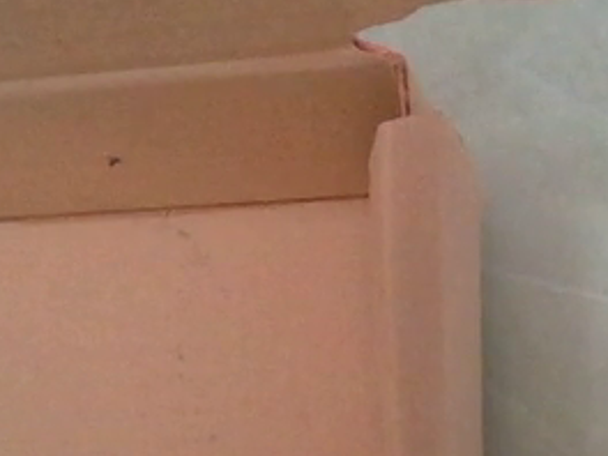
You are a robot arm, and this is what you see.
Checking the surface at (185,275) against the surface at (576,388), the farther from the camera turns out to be the surface at (185,275).
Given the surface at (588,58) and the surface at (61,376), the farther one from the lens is the surface at (61,376).
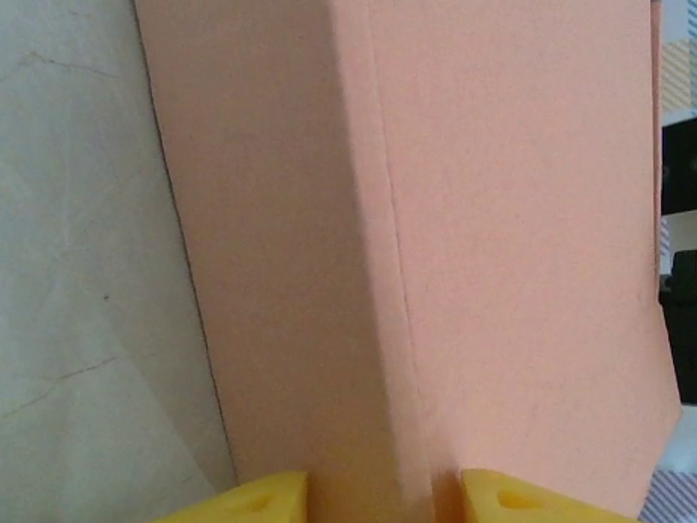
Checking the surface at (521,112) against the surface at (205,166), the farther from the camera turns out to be the surface at (521,112).
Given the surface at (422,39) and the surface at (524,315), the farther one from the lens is the surface at (524,315).
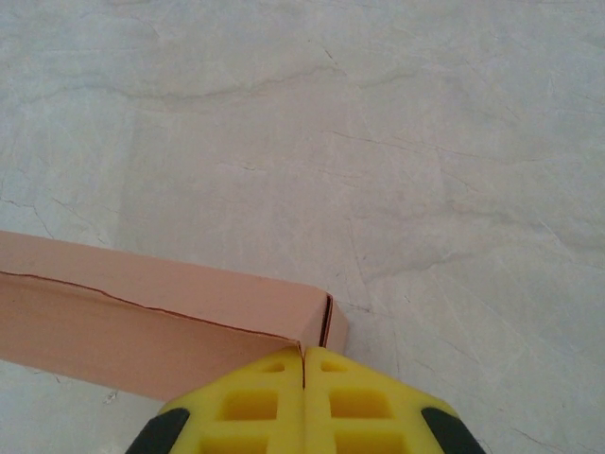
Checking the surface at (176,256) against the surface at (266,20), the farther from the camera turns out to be the surface at (266,20).
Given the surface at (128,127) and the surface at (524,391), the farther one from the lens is the surface at (128,127).
